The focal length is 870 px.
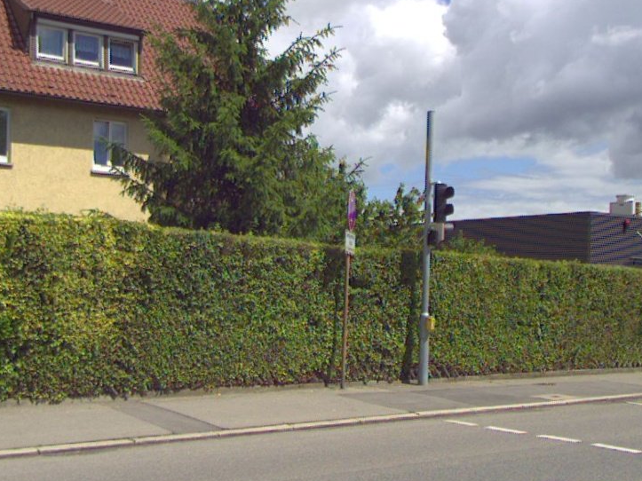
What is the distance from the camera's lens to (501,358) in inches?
626

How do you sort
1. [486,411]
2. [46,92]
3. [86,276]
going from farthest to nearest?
[46,92], [486,411], [86,276]

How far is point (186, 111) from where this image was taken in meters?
15.7

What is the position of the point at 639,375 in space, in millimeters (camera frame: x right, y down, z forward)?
(5605, 2323, 15951)

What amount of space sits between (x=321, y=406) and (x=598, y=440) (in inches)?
130

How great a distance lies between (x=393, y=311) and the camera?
1413 cm

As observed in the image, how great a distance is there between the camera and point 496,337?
15.7m

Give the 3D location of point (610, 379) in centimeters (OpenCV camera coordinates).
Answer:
(483, 225, 1510)

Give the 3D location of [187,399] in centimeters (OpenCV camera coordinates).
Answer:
(-168, 192, 1080)

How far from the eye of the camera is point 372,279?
13815mm

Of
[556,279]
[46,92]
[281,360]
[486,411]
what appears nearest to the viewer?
[486,411]

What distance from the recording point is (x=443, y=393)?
41.1 ft

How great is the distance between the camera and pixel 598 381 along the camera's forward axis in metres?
14.9

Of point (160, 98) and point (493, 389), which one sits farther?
point (160, 98)

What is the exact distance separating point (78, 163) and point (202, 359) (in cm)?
1396

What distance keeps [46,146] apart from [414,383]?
14445 millimetres

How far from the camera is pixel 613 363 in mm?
17976

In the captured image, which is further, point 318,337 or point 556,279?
point 556,279

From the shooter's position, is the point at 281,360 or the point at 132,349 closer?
the point at 132,349

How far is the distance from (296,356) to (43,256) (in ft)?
13.8

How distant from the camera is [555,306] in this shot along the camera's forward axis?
55.3ft

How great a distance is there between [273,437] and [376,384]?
4.34m

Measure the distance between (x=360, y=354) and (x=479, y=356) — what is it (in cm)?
278
